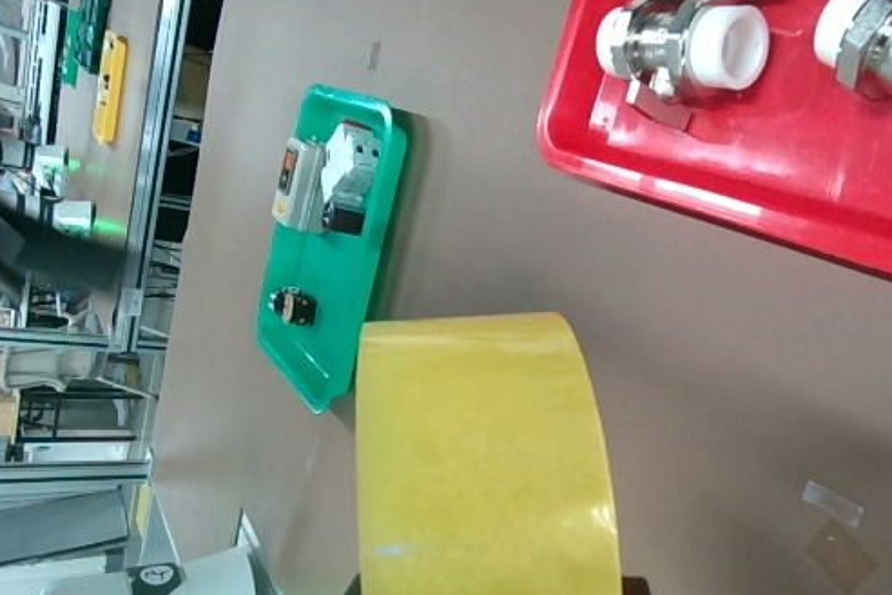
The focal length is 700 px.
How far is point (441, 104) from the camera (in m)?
0.646
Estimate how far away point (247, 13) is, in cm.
113.2
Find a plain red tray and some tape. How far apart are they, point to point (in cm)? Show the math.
Plain red tray: at (804, 164), depth ≈ 36.2 cm
Tape: at (488, 550), depth ≈ 13.3 cm
Difference across the image ≈ 19.8 cm
Depth difference = 36.2 - 13.3 = 22.9 cm
Total distance = √(difference across the image² + depth difference²) = √(19.8² + 22.9²) = 30.3 cm
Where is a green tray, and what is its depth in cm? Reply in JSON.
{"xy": [332, 265], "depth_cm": 79.6}
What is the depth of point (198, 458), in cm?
118.8
